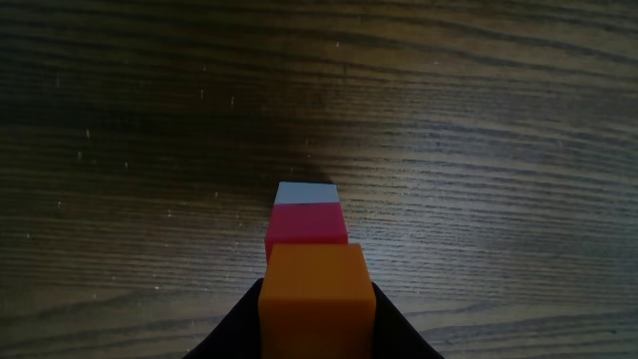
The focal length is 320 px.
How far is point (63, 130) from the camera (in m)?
0.140
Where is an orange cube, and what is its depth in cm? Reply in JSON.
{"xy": [317, 302], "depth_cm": 7.1}
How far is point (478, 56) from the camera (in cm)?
13.4
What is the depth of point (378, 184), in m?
0.150
